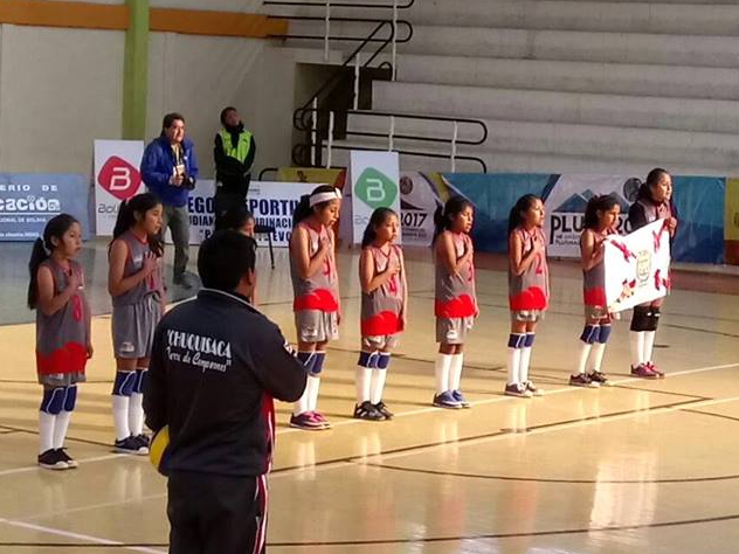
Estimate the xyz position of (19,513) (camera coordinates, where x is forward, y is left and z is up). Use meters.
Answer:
(8.93, 1.78, -1.20)

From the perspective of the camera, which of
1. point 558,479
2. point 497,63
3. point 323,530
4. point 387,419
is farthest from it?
point 497,63

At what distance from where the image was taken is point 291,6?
30620 mm

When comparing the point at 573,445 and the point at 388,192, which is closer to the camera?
the point at 573,445

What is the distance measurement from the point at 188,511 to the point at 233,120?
15605mm

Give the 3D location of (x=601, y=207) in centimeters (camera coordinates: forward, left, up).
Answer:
(1404, -184, 55)

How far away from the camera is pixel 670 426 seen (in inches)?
489

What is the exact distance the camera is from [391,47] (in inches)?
1169

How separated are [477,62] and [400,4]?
6.70 feet

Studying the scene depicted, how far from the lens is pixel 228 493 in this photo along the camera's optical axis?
575 centimetres

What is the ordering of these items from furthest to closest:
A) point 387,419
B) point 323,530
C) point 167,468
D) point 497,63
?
point 497,63 > point 387,419 > point 323,530 > point 167,468

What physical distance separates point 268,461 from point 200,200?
17977 millimetres

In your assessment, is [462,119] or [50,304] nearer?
[50,304]

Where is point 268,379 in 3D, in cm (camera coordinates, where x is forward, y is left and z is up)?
(576, 33, -33)

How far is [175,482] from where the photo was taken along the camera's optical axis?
5.81 metres

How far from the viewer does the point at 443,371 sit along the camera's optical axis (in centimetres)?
1288

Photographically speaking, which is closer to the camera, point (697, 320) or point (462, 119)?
point (697, 320)

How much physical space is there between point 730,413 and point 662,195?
2375mm

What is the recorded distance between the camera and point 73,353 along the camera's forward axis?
9.97m

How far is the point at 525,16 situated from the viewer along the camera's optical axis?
2912cm

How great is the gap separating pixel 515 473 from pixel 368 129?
18682 mm

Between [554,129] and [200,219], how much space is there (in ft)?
21.8

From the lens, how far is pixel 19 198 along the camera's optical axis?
23.4 metres
